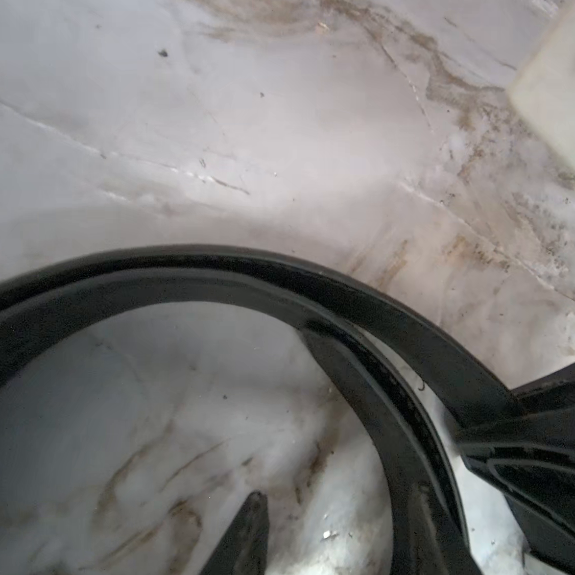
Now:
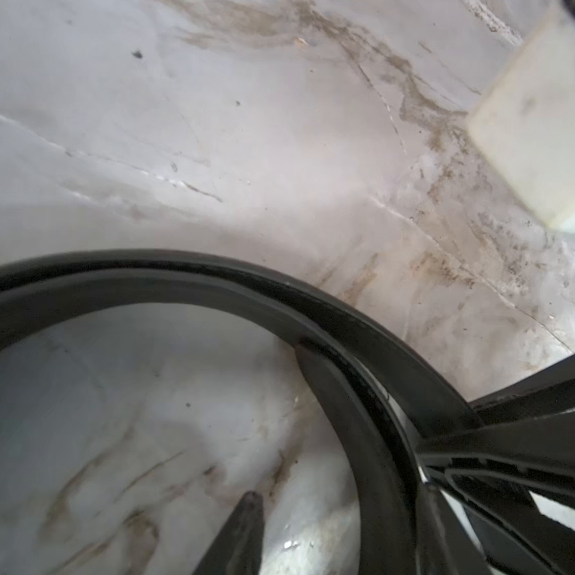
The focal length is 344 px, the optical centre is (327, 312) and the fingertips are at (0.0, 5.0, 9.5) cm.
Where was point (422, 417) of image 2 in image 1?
[460, 406]
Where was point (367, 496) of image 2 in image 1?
[396, 489]
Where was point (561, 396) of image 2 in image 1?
out of view
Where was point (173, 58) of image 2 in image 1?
[197, 54]
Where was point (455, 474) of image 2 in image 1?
[498, 464]
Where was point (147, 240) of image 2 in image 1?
[179, 236]
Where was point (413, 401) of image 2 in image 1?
[450, 389]
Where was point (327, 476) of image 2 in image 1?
[364, 467]
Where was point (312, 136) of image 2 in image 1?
[336, 123]
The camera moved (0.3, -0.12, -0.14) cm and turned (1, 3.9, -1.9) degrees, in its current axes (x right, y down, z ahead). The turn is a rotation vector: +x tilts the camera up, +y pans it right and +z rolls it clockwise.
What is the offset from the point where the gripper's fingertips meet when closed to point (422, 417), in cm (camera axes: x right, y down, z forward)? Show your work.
Same point in image 1: (460, 406)
Lens distortion: small
Corrected for the turn = (460, 406) rotated by (-1, -3.9, 1.9) degrees = (431, 414)
Disparity in x = 431 - 422 = 9 px, too small to triangulate
Estimated depth ~ 12.3 cm
Right of the camera ~ 3.4 cm
Down from the camera ~ 3.5 cm
Offset = (right, down, depth) - fingertips = (3.4, 3.5, 12.3) - (0.0, 5.0, 9.5) = (3.4, -1.5, 2.8) cm
Between the fingers? no
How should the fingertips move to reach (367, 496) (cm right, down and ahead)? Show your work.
Same point in image 1: (396, 489)
Lens distortion: small
Corrected for the turn = (396, 489) rotated by (-1, -3.9, 1.9) degrees = (366, 497)
Disparity in x = 366 - 367 = -1 px, too small to triangulate
Estimated depth ~ 12.0 cm
Right of the camera ~ 1.4 cm
Down from the camera ~ 6.0 cm
Offset = (right, down, depth) - fingertips = (1.4, 6.0, 12.0) - (0.0, 5.0, 9.5) = (1.4, 1.0, 2.5) cm
Between the fingers? no
